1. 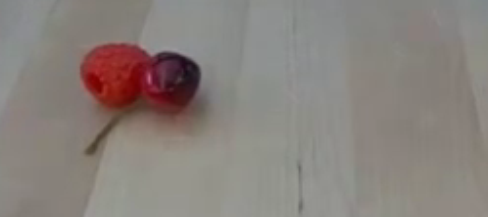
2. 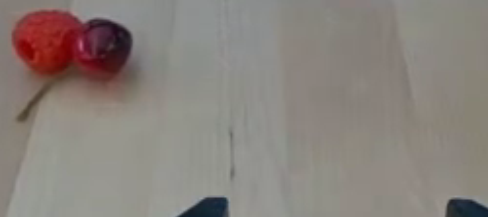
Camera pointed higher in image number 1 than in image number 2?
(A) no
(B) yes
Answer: (B) yes
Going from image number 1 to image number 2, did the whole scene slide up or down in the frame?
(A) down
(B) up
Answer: (B) up
